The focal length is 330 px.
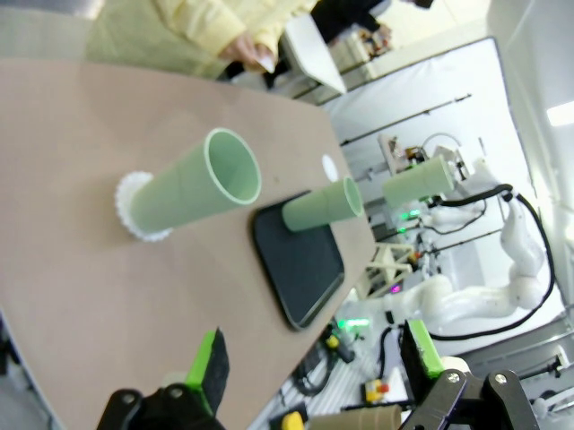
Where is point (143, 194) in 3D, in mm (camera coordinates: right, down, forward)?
(-176, -31, 376)

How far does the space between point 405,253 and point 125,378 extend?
7.513 feet

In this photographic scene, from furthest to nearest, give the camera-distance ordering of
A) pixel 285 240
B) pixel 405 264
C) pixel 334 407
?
pixel 405 264
pixel 334 407
pixel 285 240

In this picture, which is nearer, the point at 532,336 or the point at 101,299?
the point at 101,299

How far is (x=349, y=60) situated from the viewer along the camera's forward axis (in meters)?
3.476

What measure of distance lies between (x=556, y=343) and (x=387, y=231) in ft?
7.813

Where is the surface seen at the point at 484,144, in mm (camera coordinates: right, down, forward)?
(1988, -760, 2814)

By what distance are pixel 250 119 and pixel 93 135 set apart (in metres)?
0.408

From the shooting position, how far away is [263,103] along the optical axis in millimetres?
802

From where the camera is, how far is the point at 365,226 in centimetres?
120.0

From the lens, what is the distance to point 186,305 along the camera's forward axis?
0.426 meters

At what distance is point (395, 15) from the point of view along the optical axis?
11.245ft

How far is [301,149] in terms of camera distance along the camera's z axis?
2.988 ft

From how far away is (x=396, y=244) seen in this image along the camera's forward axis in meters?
2.434

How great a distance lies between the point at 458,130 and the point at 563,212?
1792mm

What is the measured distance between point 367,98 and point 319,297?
275.2 centimetres

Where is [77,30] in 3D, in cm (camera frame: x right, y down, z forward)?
(-105.4, -95.8, 119.8)

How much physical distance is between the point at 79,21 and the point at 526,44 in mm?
3943

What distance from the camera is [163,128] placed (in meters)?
0.485

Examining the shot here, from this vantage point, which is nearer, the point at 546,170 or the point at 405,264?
the point at 405,264

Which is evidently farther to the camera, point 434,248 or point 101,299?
point 434,248

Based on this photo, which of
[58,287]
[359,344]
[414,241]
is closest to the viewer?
[58,287]

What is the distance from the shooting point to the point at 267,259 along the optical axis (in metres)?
0.619
